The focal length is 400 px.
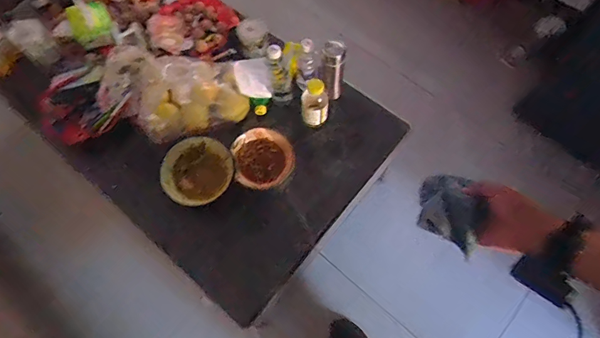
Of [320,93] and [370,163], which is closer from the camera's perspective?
[320,93]

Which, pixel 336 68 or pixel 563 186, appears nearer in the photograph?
pixel 336 68

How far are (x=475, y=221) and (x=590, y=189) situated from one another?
1.265 metres

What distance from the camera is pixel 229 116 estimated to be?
1083 millimetres

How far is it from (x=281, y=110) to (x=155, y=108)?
345 millimetres

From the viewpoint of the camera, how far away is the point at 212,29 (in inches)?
46.85

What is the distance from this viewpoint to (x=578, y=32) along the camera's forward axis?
1494 millimetres

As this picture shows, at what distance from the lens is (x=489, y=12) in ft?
5.565

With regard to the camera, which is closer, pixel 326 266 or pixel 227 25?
pixel 227 25

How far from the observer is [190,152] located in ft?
3.342

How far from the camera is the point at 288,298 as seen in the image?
4.386 ft

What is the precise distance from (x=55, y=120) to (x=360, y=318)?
1.076 metres

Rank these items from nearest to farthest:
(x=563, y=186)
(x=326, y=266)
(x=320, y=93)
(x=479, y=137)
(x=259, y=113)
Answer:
(x=320, y=93)
(x=259, y=113)
(x=326, y=266)
(x=563, y=186)
(x=479, y=137)

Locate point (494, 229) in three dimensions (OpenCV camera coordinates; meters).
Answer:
(0.280, 0.088, 0.596)

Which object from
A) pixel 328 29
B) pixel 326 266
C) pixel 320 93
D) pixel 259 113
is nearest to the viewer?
pixel 320 93

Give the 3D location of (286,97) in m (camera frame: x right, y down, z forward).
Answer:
(-0.039, -0.203, 1.131)

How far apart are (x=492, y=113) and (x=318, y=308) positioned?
1.345m

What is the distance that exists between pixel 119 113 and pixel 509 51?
1.624 meters

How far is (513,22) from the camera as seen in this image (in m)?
1.659

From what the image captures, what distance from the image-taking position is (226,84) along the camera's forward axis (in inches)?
41.35

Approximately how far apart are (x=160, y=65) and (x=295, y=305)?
2.809ft

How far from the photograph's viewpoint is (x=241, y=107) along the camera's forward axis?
1.080 m

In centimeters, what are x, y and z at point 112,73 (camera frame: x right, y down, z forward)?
(-50.0, -25.5, 104.0)
